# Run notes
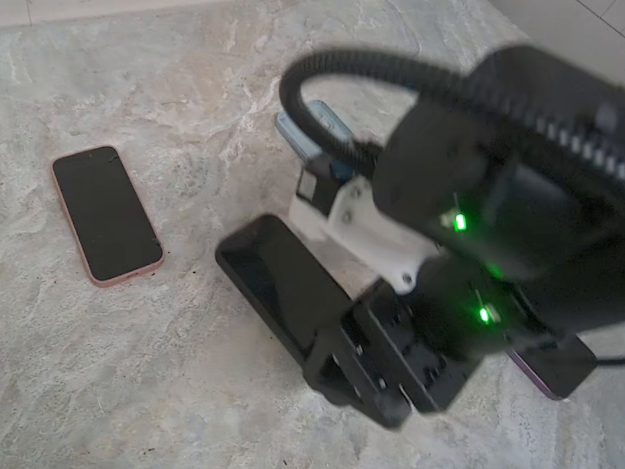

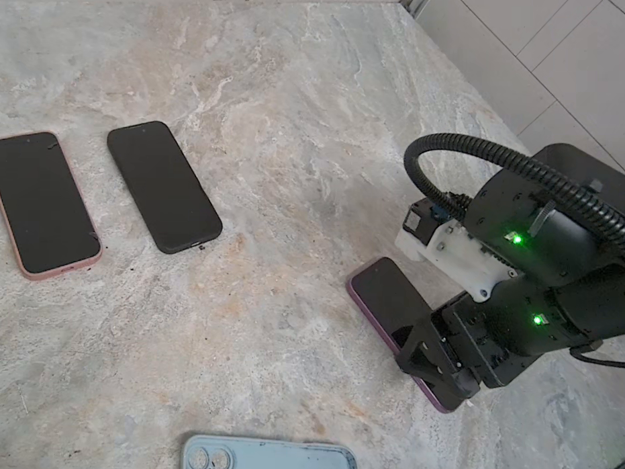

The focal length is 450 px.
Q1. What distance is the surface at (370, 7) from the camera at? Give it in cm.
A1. 87.3

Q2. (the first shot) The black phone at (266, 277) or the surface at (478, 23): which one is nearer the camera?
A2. black phone at (266, 277)

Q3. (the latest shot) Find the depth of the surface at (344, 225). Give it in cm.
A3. 54.7

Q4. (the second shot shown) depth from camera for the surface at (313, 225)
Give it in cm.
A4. 52.3

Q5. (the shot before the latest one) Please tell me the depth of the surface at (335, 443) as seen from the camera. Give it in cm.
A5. 37.7

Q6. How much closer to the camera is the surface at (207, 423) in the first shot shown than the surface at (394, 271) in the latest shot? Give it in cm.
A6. 18.4

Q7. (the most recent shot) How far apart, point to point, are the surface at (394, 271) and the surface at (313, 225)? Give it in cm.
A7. 9.7

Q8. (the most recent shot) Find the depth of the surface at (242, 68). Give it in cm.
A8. 62.0

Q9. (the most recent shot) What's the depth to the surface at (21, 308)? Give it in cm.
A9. 32.2

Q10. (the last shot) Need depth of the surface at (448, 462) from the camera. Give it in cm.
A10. 44.6

